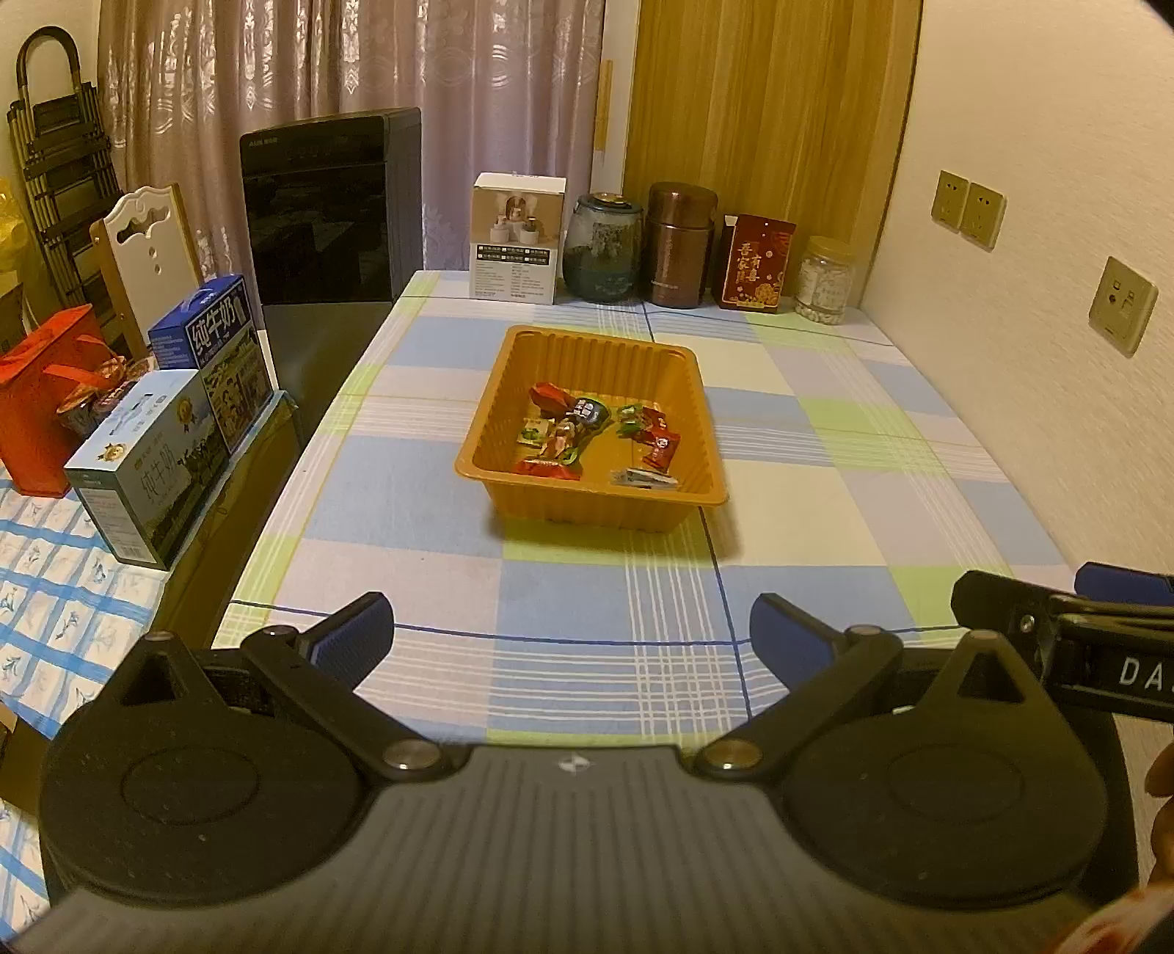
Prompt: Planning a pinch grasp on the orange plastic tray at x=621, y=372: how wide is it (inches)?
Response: 8.4 in

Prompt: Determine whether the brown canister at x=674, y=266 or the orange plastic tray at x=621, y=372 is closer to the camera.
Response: The orange plastic tray

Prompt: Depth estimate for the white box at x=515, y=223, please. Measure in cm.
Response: 73.7 cm

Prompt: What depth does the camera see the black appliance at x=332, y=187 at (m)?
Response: 0.850 m

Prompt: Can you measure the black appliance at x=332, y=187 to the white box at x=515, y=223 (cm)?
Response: 41.0 cm

